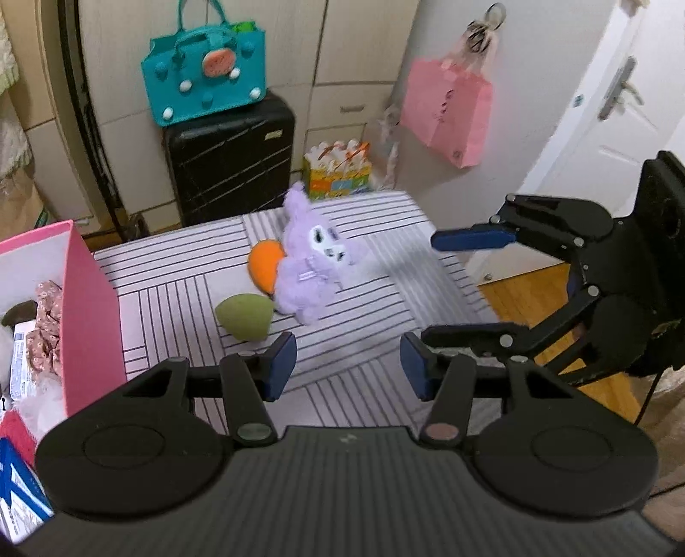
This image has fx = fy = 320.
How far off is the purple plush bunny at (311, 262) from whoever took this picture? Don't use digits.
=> Twenty-seven centimetres
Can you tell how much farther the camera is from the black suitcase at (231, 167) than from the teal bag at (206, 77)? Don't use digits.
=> Eighteen centimetres
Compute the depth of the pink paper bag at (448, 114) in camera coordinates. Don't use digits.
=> Seventy-nine centimetres
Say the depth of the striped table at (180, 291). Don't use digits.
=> Twenty-seven centimetres
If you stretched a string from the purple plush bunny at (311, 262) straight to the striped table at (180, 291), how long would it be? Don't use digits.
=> Thirteen centimetres
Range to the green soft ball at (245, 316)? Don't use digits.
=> Twenty-five centimetres
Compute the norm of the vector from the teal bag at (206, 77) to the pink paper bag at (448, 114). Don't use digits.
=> Sixty-four centimetres
